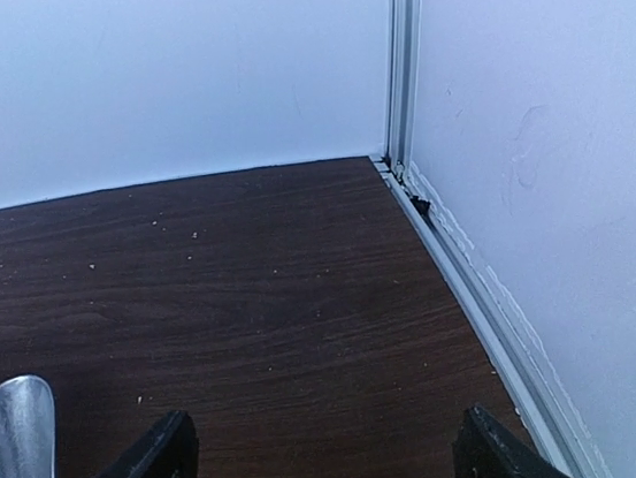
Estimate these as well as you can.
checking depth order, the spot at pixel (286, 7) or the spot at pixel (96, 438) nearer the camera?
The spot at pixel (96, 438) is in front.
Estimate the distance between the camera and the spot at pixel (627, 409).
Roughly 18.0 centimeters from the viewpoint.
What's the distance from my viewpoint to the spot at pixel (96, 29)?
It's about 37.6 centimeters away.
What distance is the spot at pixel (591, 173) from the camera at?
About 21.0 centimeters.
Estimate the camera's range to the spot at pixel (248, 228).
That's 39.1 centimeters.
